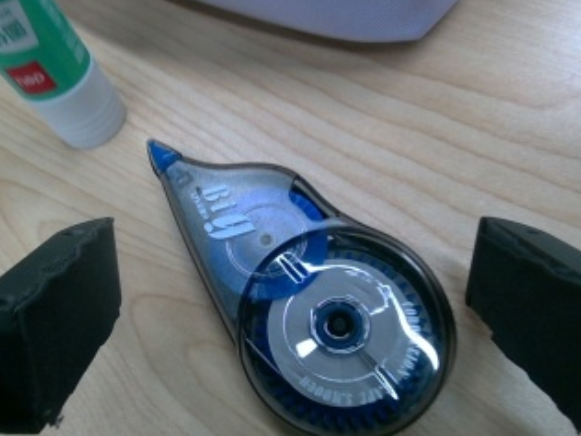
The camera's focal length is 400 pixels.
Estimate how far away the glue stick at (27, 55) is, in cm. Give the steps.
Real size ≈ 2.4 cm
Opposite edges: (5, 78), (65, 19)
Size in the image = √((65 - 5)² + (78 - 19)²) = 84 px
Depth = focal length · real size / size in the image = 400 · 2.4 / 84 = 11.4 cm
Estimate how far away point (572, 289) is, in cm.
6.1
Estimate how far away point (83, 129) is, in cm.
13.4
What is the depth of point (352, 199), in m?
0.118
